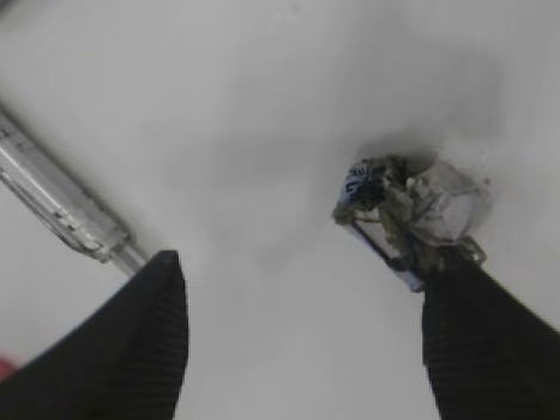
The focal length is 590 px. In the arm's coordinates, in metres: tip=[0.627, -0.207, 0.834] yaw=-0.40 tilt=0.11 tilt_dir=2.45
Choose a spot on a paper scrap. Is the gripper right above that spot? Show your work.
Paper scrap: pixel (413, 214)
Going straight down, the gripper lands at: (315, 173)
Error right in the image ≈ 0.025 m
Error up in the image ≈ 0.000 m
Image right, in the arm's axes = (cos(yaw), sin(yaw)) = (cos(-0.40), sin(-0.40)) = (0.921, -0.389)
Image up, in the arm's axes = (-sin(yaw), cos(yaw)) = (0.389, 0.921)
Move = error right × image right + error up × image up = 0.025 × (0.921, -0.389) + 0.000 × (0.389, 0.921) = (0.023, -0.010) m
New position = tip + move = (0.627, -0.207) + (0.023, -0.010) = (0.650, -0.217) m
Distance to move = √(0.023² + (-0.010)²) = 0.025 m
Lined up (within 0.02 m)? 0.025 ≥ 0.02, so no
